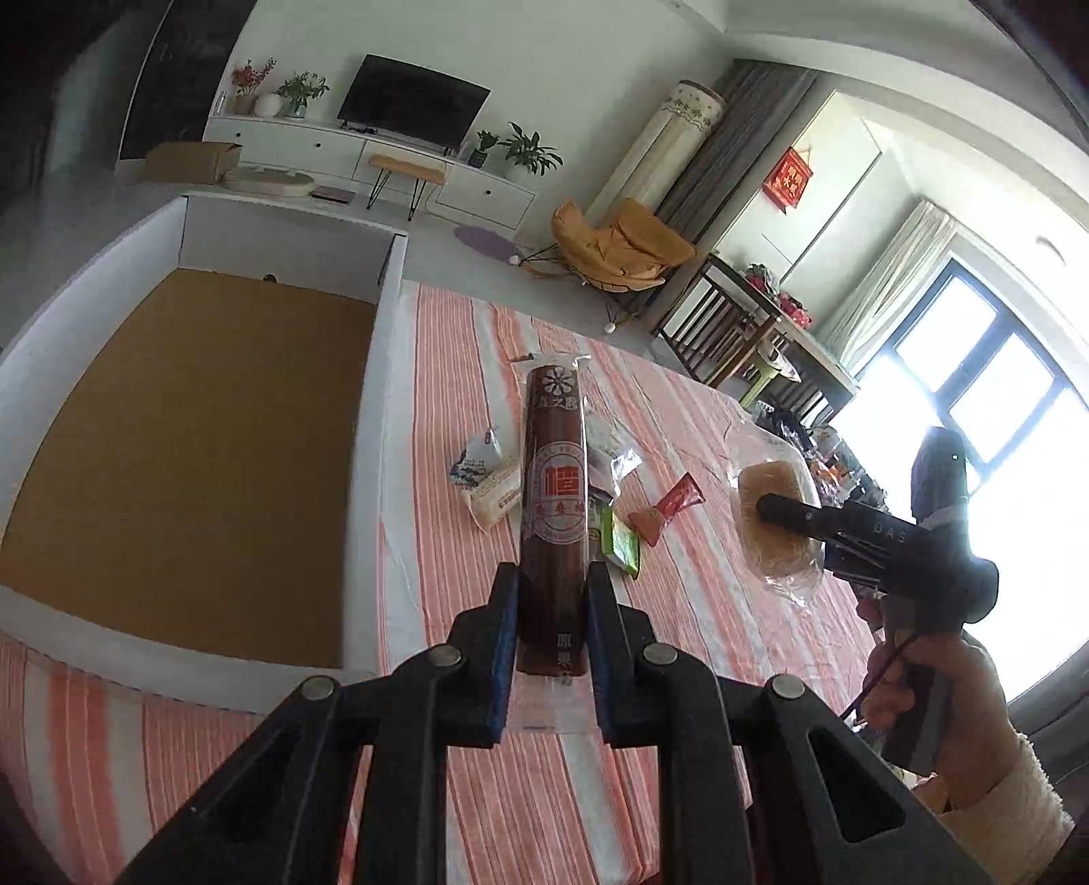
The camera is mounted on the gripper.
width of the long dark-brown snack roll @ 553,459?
About 1.9cm across.
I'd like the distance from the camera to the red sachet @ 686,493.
Close to 47.0cm.
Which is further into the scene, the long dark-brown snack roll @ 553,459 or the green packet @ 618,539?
I'd go with the green packet.
